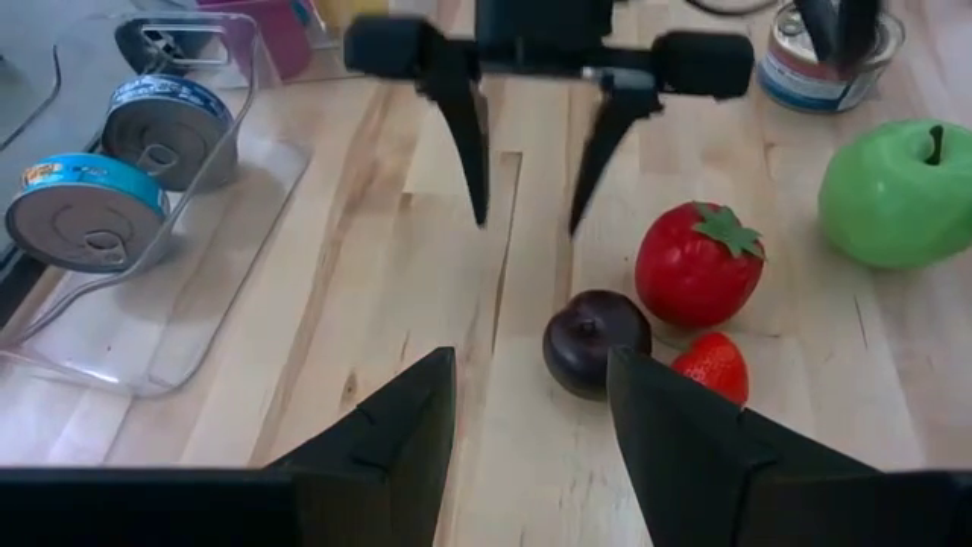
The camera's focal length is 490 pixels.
### Of right or left, which half of the picture lacks the tomato at pixel (700, 252)?
A: left
B: right
A

### Of two statements, 'the small red strawberry at pixel (710, 363) is left of the centre' and 'the small red strawberry at pixel (710, 363) is right of the centre', which is false, the second or the first?
A: the first
B: the second
A

### Scanning sideways across the image, starting from which edge, left or right, would the tomato at pixel (700, 252) turn up later?
A: left
B: right
A

### If the image is covered over from the bottom upward, is the small red strawberry at pixel (710, 363) hidden before the tomato at pixel (700, 252)?
A: no
B: yes
B

